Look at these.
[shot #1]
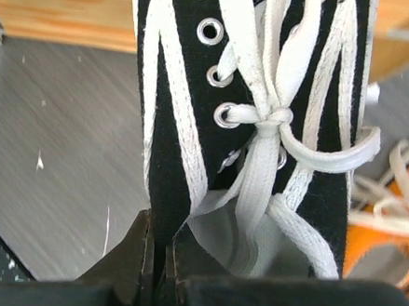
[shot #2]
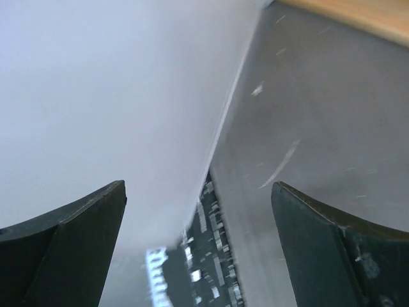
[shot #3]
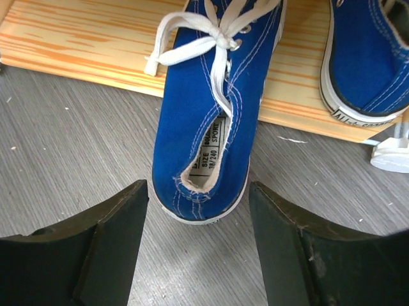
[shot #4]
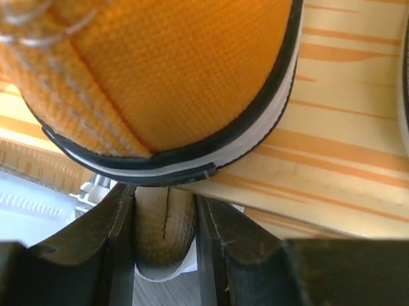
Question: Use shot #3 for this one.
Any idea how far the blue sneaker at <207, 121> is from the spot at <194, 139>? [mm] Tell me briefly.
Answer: Just about 17 mm.

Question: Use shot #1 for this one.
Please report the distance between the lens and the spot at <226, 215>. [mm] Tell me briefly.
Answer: I'd say 115 mm.

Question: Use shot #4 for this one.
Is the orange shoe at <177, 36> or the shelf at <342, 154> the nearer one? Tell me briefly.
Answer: The orange shoe, it seems.

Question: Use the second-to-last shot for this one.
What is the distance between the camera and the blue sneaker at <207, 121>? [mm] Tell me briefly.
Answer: It's about 165 mm away.

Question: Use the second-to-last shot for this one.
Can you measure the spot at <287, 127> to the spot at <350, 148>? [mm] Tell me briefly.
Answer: I'd say 54 mm.

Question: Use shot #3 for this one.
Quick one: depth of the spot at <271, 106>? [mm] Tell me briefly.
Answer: Approximately 210 mm.

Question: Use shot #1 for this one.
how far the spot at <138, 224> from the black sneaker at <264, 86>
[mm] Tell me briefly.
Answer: Around 60 mm.

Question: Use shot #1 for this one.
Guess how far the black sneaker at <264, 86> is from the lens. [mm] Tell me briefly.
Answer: Roughly 110 mm.

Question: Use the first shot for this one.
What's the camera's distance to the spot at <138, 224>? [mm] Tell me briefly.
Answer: It's 121 mm away.

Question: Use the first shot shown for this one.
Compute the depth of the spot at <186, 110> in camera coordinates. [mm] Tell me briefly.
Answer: That's 111 mm.

